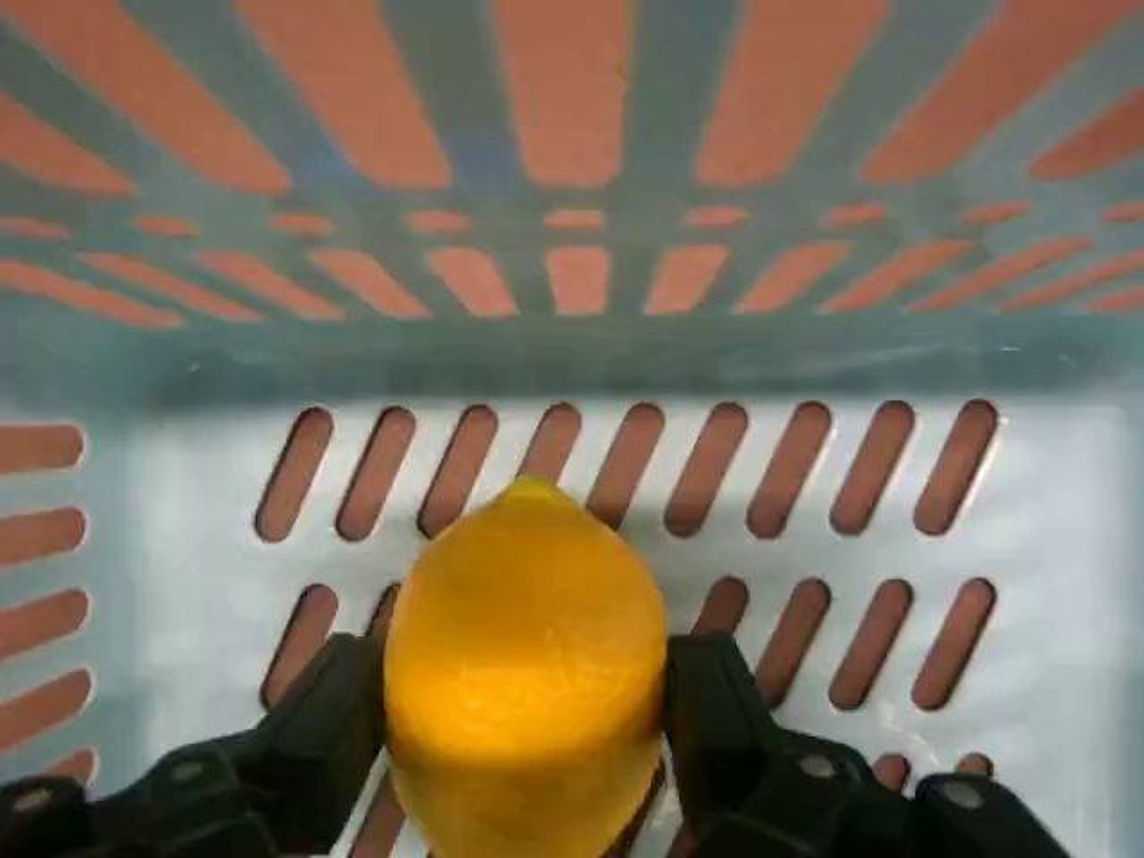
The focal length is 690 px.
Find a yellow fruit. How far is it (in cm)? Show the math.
Pixel: (526, 647)
Opposite edges: (385, 668), (662, 668)
Apparent size = 662 − 385 = 277 px
Real size ≈ 5.1 cm
Depth = focal length × real size / apparent size = 690 × 5.1 / 277 = 12.7 cm
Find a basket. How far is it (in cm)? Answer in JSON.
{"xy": [773, 276], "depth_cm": 12.7}
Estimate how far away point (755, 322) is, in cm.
16.7
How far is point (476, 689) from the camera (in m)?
0.118
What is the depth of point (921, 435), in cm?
18.0
